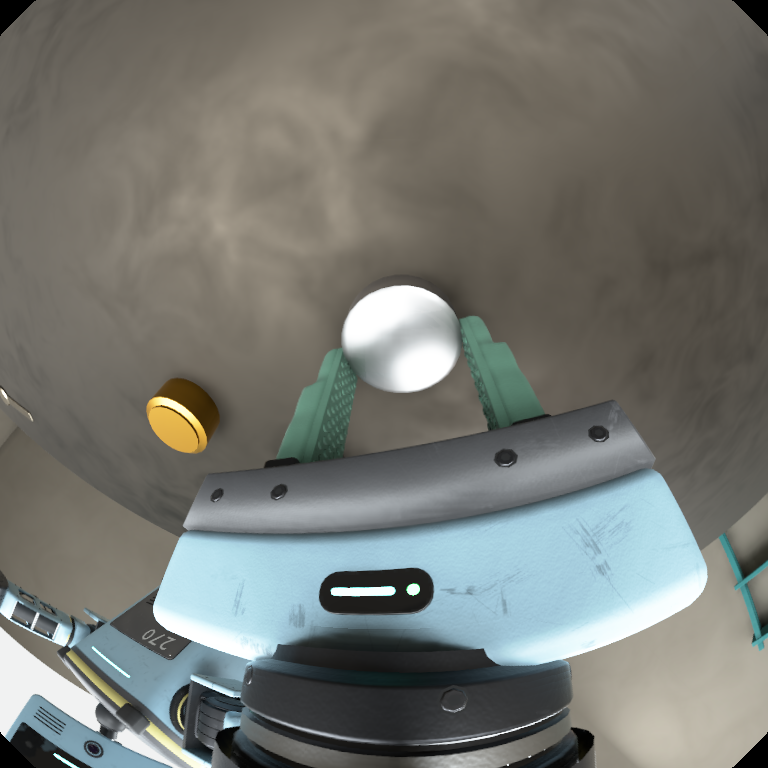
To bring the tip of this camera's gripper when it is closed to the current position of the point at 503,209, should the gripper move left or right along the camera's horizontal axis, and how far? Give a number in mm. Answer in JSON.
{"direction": "right", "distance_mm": 44}

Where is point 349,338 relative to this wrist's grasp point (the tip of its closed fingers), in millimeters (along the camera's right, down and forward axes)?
(-26, -4, -12)

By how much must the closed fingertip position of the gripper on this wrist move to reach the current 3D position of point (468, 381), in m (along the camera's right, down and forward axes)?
(0.038, 0.015, 0.023)

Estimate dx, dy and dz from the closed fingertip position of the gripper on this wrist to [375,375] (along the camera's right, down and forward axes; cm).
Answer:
(-1.5, 1.3, -0.1)

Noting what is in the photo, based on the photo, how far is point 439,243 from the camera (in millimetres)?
131

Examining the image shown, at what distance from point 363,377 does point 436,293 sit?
5.3 centimetres

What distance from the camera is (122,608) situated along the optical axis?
3.504ft

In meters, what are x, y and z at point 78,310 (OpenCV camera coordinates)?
(-0.232, -0.056, 0.151)

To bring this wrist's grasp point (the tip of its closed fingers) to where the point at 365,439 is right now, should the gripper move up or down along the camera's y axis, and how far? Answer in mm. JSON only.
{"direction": "down", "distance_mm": 54}

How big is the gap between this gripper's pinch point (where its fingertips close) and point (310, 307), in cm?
5.3

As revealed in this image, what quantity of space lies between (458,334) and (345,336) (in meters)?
0.051

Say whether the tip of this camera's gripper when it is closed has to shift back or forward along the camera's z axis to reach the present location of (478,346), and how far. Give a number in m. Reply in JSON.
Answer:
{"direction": "back", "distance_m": 0.035}

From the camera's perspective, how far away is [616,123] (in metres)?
0.082

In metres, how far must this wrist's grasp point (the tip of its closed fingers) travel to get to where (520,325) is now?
0.063

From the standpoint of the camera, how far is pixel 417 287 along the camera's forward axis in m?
0.127

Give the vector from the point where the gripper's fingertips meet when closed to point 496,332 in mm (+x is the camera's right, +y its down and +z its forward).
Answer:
(49, -10, 4)

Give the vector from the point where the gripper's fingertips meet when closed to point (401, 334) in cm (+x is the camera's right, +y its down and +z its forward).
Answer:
(-0.3, -0.5, -1.4)

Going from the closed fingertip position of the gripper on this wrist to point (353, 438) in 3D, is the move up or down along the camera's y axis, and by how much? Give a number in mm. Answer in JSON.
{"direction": "down", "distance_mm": 53}

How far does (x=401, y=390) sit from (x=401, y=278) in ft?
0.179

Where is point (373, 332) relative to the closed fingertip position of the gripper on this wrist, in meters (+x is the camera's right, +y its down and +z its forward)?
(-0.015, -0.006, -0.014)
